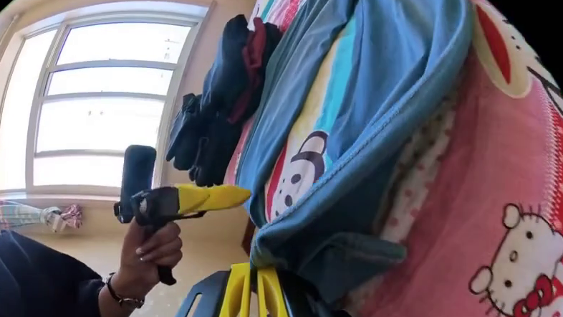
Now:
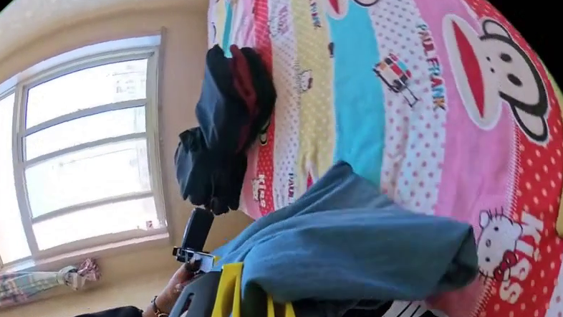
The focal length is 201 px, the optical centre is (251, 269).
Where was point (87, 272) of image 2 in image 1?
[69, 217]
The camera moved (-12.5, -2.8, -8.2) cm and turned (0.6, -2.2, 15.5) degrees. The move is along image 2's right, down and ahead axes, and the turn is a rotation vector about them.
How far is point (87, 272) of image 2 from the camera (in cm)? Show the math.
In image 1: (69, 217)
Lens distortion: too large to triangulate
Estimated depth: about 137.9 cm
